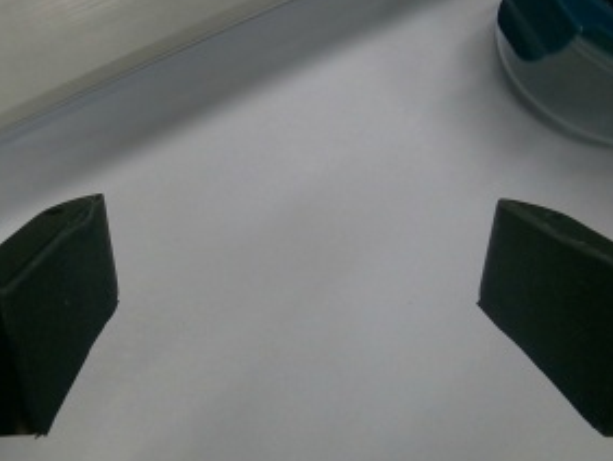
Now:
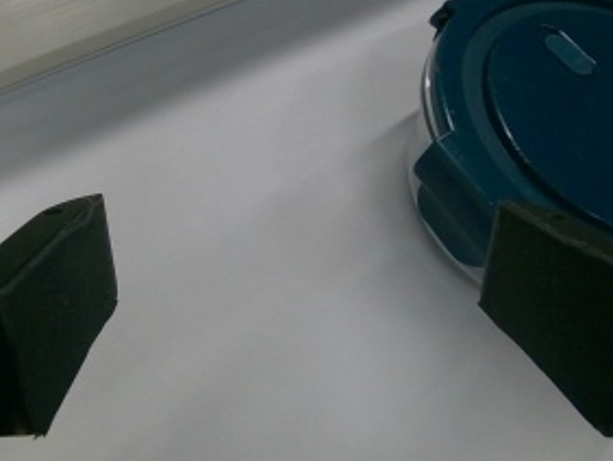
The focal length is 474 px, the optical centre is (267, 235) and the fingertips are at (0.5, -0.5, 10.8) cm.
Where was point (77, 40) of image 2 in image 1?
[135, 49]
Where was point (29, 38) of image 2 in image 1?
[90, 50]
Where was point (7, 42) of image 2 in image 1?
[71, 55]
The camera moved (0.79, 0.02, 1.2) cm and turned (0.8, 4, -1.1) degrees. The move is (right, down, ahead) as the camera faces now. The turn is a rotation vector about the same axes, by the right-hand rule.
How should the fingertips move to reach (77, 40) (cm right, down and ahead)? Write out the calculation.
In image 1: (135, 49)
Lens distortion: small
Without the rotation = (135, 49) rotated by (-0.8, -4, 1.1) degrees = (103, 50)
Disparity in x = 103 - 77 = 26 px
Pixels from centre = 103 - 267 = -164 px
Depth = (focal length × move right - pixels from centre × move ahead) / disparity = (474 × 0.79 - (-164) × 1.2) / 26 = (374.46 - (-196.8)) / 26 = 571.26 / 26 = 22.0 cm
Right of the camera = (x - centre x) × depth / focal length = (77 - 267) × 22.0 / 474 = -8.8 cm
Down from the camera = (y - centre y) × depth / focal length = (40 - 235) × 22.0 / 474 = -9.1 cm
From the fingertips = (right, down, depth) - fingertips = (-8.8, -9.1, 22.0) - (0.5, -0.5, 10.8) = (-9.3, -8.6, 11.2) cm
Between the fingers? no
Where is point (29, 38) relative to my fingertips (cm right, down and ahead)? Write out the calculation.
In image 1: (90, 50)
Lens distortion: small
Without the rotation = (90, 50) rotated by (-0.8, -4, 1.1) degrees = (56, 49)
Disparity in x = 56 - 29 = 27 px
Pixels from centre = 56 - 267 = -211 px
Depth = (focal length × move right - pixels from centre × move ahead) / disparity = (474 × 0.79 - (-211) × 1.2) / 27 = (374.46 - (-253.2)) / 27 = 627.66 / 27 = 23.2 cm
Right of the camera ≈ -11.8 cm
Down from the camera ≈ -9.8 cm
From the fingertips = (right, down, depth) - fingertips = (-11.8, -9.8, 23.2) - (0.5, -0.5, 10.8) = (-12.3, -9.3, 12.4) cm
Between the fingers? no
